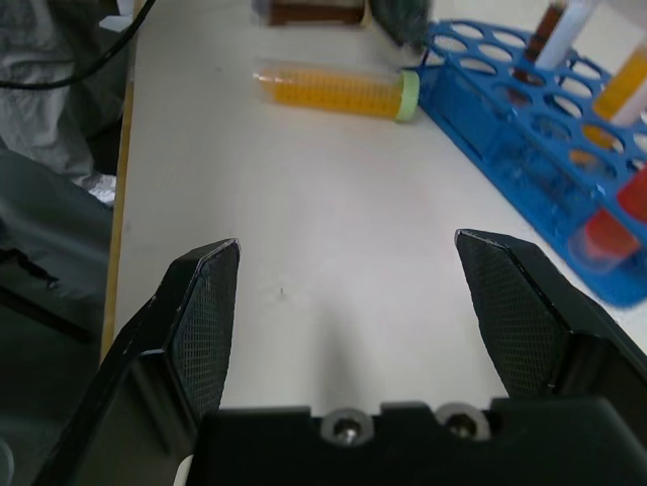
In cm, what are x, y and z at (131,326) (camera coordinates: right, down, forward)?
(-3.0, 1.4, 6.5)

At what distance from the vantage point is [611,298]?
0.22 meters

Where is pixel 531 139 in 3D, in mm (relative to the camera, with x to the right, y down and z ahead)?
(127, -62, 237)

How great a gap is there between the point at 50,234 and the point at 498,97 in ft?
1.35

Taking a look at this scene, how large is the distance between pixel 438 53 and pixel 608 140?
12.4 cm

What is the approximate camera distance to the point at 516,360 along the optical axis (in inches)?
3.02

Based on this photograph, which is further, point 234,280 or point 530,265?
point 234,280

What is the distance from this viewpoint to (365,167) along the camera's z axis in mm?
261

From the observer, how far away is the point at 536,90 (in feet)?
0.88

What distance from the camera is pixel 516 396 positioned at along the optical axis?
7.7cm

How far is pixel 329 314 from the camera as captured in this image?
7.50 inches

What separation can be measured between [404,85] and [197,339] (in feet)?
0.85

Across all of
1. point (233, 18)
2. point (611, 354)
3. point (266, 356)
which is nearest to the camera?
point (611, 354)

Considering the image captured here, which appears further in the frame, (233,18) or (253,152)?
(233,18)

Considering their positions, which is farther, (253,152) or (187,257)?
(253,152)

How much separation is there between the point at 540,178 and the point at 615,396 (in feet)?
0.70

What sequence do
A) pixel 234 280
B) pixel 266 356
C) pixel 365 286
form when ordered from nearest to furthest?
pixel 234 280 < pixel 266 356 < pixel 365 286

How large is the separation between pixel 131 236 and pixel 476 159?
224 millimetres

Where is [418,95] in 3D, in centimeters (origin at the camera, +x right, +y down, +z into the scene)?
(7.0, -10.4, 28.2)

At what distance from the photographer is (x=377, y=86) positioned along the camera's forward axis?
0.925ft

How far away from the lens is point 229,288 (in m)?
0.10

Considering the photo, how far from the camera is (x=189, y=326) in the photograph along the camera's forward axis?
2.68 inches

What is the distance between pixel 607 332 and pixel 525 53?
30.1 centimetres
